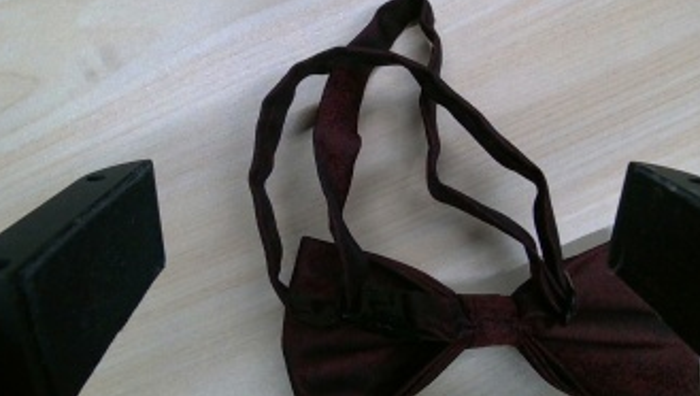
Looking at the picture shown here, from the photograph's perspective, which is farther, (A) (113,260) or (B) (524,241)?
(B) (524,241)

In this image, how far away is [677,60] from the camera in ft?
0.513

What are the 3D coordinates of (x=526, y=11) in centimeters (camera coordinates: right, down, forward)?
(6.1, -6.4, 15.5)

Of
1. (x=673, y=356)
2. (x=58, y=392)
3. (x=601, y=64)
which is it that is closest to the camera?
(x=58, y=392)

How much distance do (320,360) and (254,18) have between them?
0.364ft

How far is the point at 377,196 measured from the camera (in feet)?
0.493

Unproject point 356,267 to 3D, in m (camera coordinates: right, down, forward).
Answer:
(0.002, 0.020, 0.135)

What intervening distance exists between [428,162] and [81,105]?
0.374 feet

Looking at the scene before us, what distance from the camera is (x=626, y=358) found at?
5.33 inches

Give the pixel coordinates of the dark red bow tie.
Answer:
(490, 320)

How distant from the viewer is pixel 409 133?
0.152m

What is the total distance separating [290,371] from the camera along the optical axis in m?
0.137

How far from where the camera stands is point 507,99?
0.504 feet

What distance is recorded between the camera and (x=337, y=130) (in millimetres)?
143

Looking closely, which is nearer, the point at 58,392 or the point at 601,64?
the point at 58,392

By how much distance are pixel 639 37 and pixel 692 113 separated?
3.2cm

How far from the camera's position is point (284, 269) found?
148mm

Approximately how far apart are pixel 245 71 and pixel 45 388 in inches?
4.35
